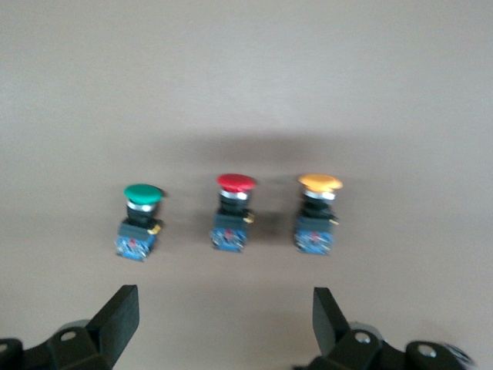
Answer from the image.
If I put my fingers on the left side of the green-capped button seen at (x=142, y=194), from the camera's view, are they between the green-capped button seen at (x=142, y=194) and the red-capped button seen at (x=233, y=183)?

no

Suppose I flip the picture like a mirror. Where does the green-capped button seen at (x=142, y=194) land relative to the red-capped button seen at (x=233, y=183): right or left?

right

